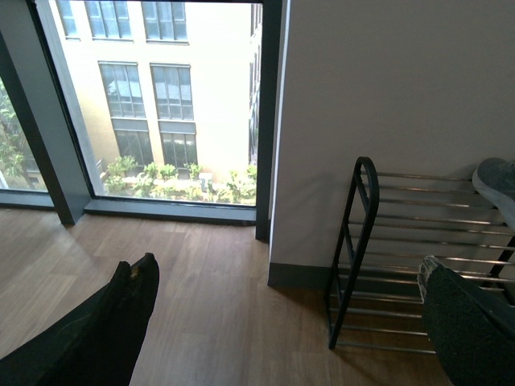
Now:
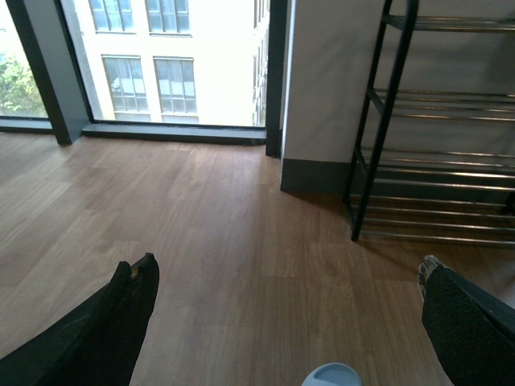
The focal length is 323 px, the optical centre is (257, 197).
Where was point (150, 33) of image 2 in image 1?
[147, 40]
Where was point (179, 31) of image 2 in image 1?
[176, 39]
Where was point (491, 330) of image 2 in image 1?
on the gripper
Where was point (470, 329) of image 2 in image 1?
on the gripper
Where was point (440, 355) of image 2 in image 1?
on the gripper
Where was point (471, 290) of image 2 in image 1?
on the gripper
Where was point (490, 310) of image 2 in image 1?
on the gripper
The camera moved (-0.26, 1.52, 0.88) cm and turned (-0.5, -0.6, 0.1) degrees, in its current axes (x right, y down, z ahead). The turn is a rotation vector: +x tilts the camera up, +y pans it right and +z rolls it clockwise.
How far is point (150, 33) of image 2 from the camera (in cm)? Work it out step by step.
Same point in image 1: (147, 40)
Lens distortion: small
With the camera's turn undone = (147, 40) rotated by (0.5, 0.6, -0.1) degrees = (150, 37)
Shift in y = 37 - 33 = 4 px, too small to triangulate
Depth by eye ~ 134.4 cm
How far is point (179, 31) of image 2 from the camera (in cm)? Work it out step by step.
Same point in image 1: (176, 39)
Lens distortion: small
With the camera's turn undone = (176, 39) rotated by (0.5, 0.6, -0.1) degrees = (179, 36)
Shift in y = 36 - 31 = 5 px, too small to triangulate
Depth by eye ~ 132.9 cm
